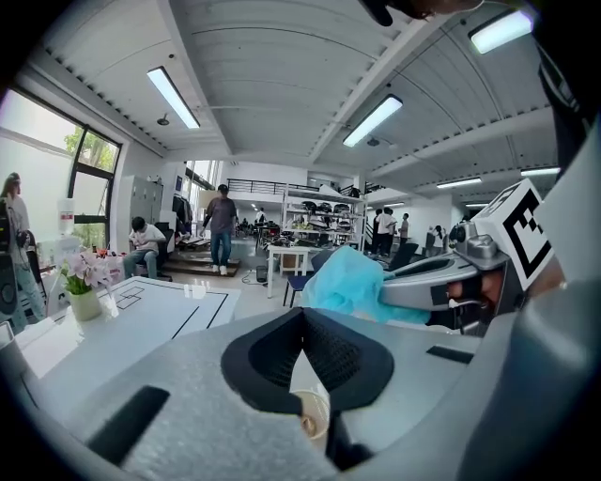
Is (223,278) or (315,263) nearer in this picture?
(315,263)

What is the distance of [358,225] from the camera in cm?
349.5

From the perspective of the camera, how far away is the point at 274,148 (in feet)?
9.85

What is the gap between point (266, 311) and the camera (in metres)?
1.68

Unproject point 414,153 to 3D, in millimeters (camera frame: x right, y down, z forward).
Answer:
(2458, -1834, 2302)

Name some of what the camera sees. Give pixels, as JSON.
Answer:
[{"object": "pale round bin", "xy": [315, 413]}]

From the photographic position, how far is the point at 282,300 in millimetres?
1999

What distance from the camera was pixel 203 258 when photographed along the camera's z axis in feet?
9.47

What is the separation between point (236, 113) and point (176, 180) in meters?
3.09

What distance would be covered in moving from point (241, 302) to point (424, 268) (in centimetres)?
210.2

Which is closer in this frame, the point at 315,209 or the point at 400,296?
the point at 400,296

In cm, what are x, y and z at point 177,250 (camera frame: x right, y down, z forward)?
(-322.9, 31.3, 306.4)

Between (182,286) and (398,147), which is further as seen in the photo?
(398,147)

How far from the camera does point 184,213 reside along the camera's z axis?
3.36 metres

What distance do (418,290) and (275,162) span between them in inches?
146.37

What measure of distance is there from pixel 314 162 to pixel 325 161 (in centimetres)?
31.4

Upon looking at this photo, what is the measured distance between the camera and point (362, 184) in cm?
369.7

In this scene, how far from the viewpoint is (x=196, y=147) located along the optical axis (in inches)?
103.92
